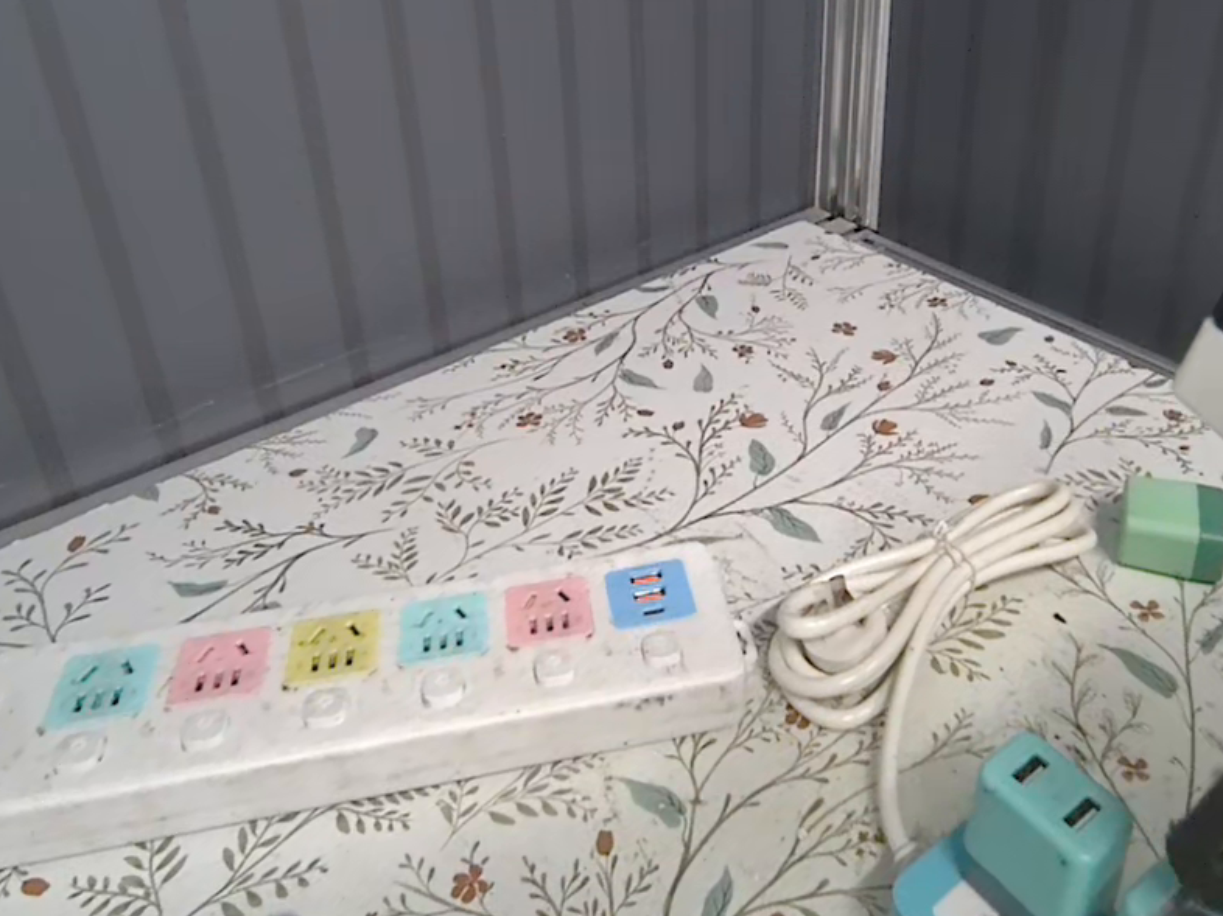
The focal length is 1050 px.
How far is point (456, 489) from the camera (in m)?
0.546
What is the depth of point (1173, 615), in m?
0.467
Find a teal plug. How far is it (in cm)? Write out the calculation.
Position in the image: (1054, 826)
Opposite edges: (998, 894), (1094, 780)
Span in the image = sqrt((1094 - 998)^2 + (894 - 780)^2) = 149 px
True span: about 4.3 cm
Distance = focal length * true span / span in the image = 1050 * 4.3 / 149 = 30.3 cm
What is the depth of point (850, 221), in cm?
89.3
